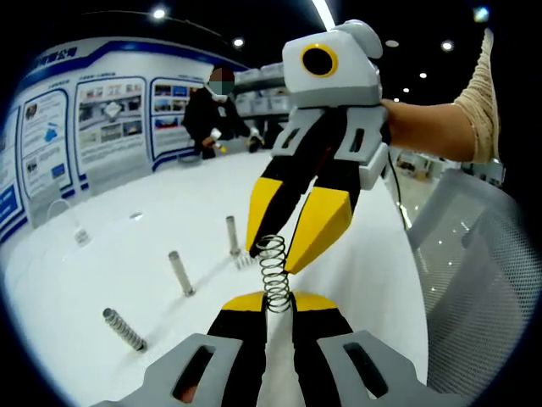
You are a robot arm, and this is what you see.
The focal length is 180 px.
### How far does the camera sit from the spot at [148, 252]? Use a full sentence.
The depth of the spot at [148, 252] is 24 cm.

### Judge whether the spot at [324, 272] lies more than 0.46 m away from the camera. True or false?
False.

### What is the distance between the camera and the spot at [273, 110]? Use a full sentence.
The spot at [273, 110] has a depth from the camera of 236 cm.

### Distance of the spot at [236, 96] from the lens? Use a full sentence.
In camera coordinates, the spot at [236, 96] has a depth of 283 cm.

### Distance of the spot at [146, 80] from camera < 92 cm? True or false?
False.

